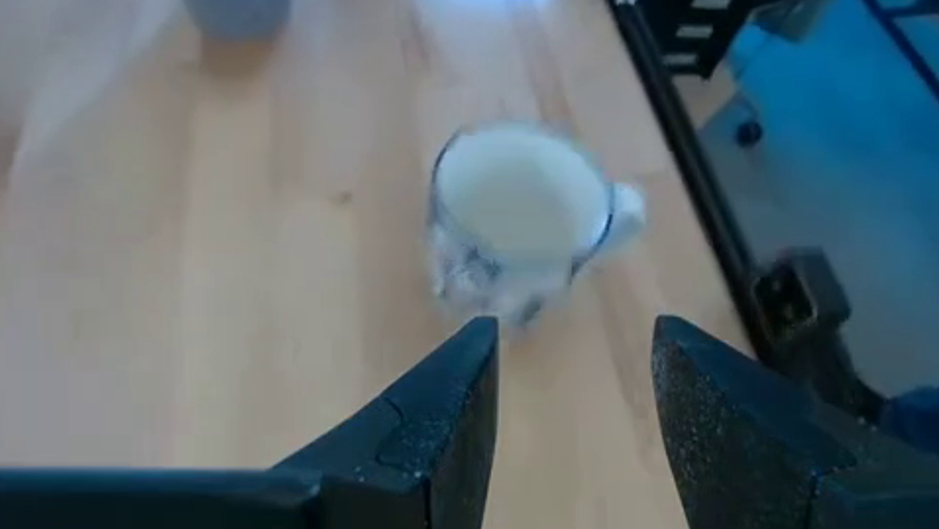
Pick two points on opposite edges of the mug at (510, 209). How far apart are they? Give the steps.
Actual size: about 8.8 cm
Edges: (454, 138), (569, 283)
Size in the image = sqrt((569 - 454)^2 + (283 - 138)^2) = 185 px
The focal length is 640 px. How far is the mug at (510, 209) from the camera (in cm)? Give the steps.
Depth = focal length * actual size / size in the image = 640 * 8.8 / 185 = 30.4 cm
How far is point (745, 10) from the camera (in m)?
0.741
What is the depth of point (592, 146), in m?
0.466
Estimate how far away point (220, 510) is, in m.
0.035
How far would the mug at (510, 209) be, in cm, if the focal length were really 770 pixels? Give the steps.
Depth = focal length * actual size / size in the image = 770 * 8.8 / 185 = 36.6 cm
